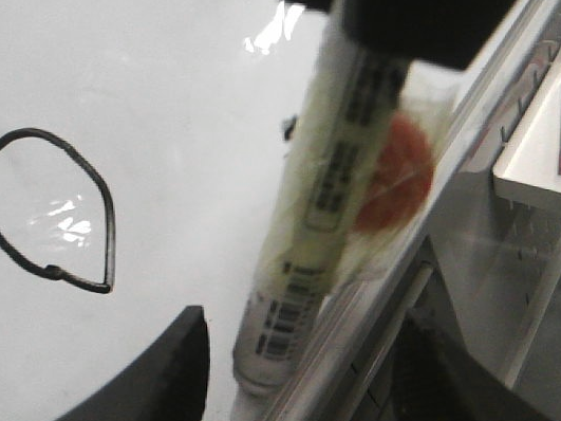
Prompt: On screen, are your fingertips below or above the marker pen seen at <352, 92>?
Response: below

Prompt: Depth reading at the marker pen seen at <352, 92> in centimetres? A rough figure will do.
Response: 8

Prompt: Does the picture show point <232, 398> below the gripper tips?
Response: yes

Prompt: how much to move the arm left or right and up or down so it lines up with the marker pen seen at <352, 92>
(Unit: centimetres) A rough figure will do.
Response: right: 1 / up: 6

